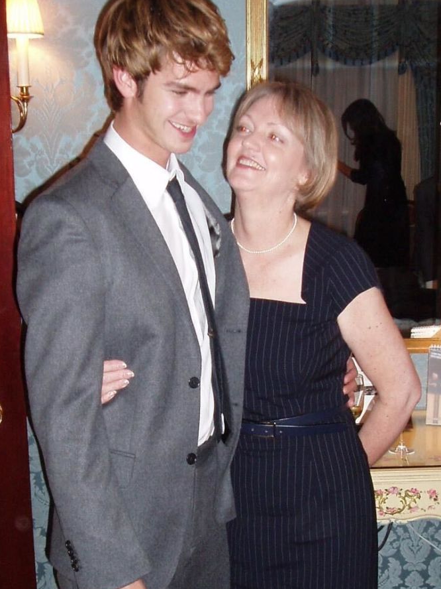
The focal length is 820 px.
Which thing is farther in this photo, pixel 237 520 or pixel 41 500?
pixel 41 500

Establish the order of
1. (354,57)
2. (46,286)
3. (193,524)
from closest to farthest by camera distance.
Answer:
(46,286) < (193,524) < (354,57)

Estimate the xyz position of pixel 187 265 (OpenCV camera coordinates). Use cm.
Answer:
(-6, -6, 159)

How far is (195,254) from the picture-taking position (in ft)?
5.23

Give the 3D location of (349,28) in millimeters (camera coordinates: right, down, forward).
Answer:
(385, -791, 2520)

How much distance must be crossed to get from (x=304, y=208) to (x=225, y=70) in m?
0.40

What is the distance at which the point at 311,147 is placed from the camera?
176 centimetres

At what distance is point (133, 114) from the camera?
1515mm

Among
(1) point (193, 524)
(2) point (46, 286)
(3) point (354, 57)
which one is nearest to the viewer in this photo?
(2) point (46, 286)

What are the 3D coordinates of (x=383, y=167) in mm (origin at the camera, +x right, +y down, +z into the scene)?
(502, -390, 2583)

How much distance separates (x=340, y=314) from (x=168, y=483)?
1.68 feet

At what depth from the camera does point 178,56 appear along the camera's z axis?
4.80 ft

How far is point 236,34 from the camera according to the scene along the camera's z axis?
253 centimetres

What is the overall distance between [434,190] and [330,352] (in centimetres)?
109

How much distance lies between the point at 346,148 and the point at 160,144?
1167 mm

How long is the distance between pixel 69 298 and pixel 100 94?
4.42 ft

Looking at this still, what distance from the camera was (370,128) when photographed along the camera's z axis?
256 centimetres

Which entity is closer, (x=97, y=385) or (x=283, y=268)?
(x=97, y=385)

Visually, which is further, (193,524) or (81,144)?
(81,144)

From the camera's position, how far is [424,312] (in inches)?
106

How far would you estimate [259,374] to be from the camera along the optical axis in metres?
1.71

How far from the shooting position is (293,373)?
1.70 metres

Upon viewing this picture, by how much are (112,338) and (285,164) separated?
0.57 metres
